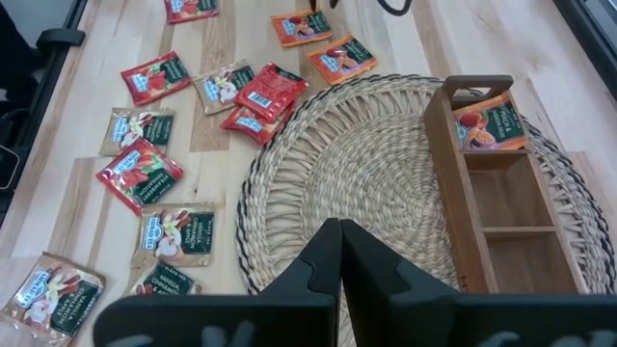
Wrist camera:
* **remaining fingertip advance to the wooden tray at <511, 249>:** 16.0 centimeters.
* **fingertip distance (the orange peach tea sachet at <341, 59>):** 36.2 centimeters.
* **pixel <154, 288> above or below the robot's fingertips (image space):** Below.
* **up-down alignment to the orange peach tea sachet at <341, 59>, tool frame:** Up by 5.6 centimeters.
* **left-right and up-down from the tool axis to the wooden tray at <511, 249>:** Right by 18.3 centimeters, down by 11.5 centimeters.
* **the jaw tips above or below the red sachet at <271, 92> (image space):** Below.
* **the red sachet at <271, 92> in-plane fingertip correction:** Left by 5.9 centimeters, up by 1.8 centimeters.
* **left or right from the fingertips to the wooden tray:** Right.
